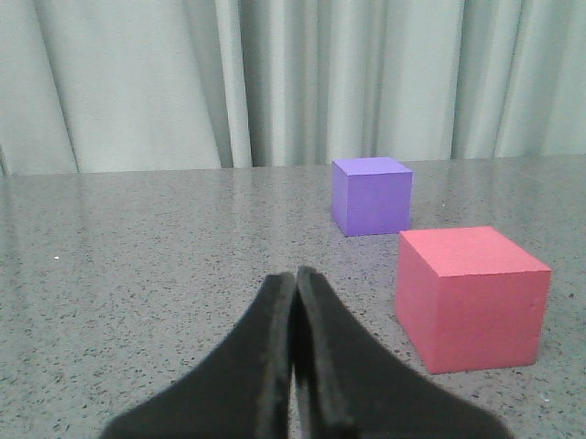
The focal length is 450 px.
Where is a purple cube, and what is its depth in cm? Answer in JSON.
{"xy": [371, 187], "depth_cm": 40.1}
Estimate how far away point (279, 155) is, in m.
0.667
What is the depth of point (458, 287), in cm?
22.6
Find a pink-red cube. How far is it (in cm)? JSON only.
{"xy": [471, 297], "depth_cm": 22.8}
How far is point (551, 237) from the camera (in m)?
0.408
